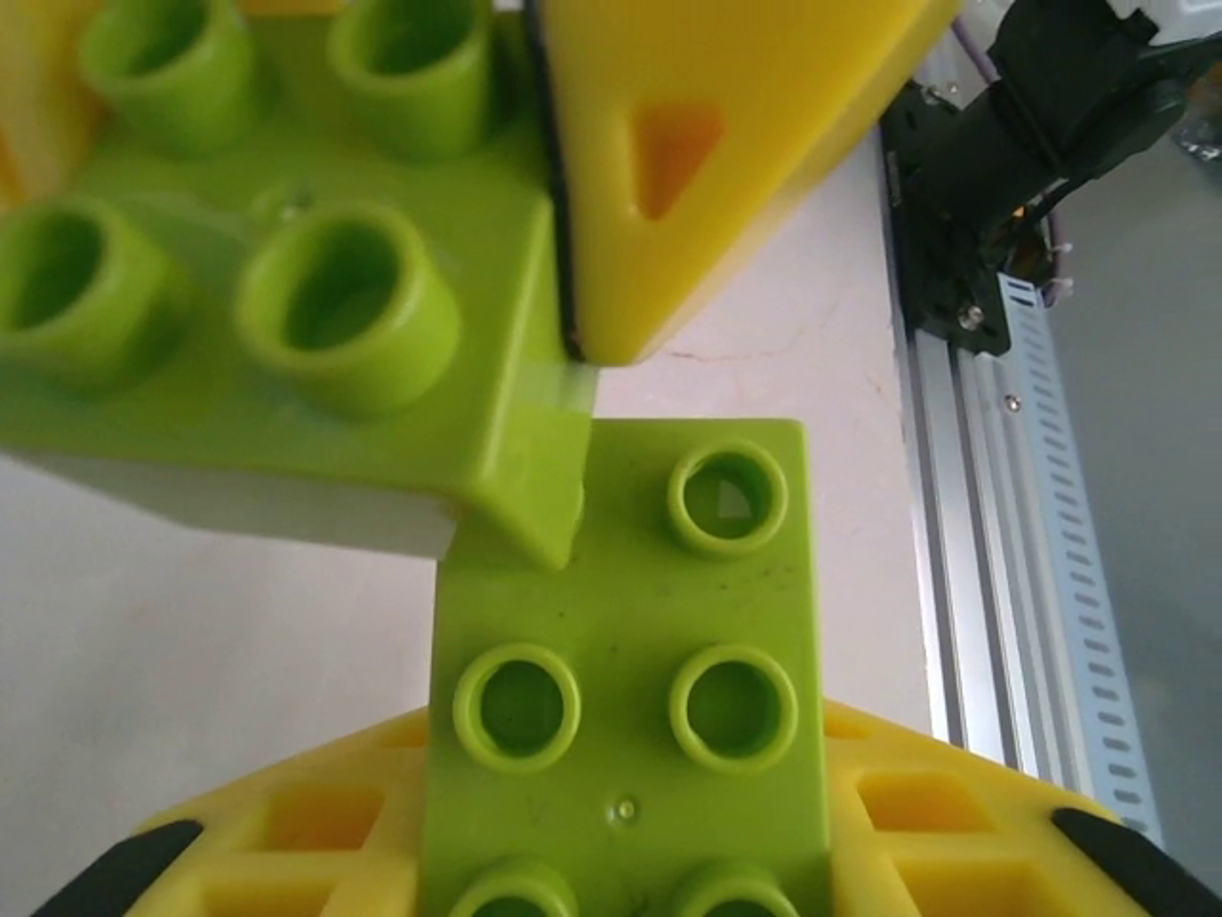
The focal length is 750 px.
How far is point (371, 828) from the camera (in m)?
0.062
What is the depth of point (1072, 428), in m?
0.417
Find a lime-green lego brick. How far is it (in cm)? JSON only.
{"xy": [566, 791], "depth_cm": 5.7}
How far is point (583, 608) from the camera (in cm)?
6.0
